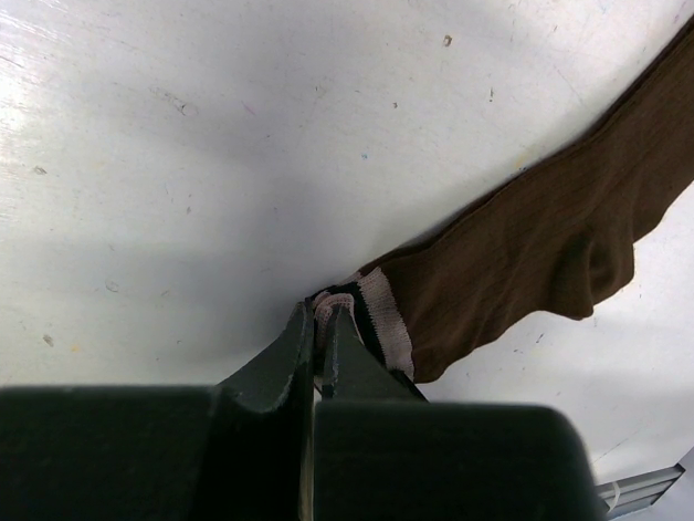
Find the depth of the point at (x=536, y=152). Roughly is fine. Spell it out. one hundred sixty millimetres
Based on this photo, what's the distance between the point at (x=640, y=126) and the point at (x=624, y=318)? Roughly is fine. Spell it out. one hundred forty-one millimetres
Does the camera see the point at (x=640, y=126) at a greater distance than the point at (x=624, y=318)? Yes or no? no
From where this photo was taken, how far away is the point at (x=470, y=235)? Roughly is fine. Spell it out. one hundred sixty-three millimetres
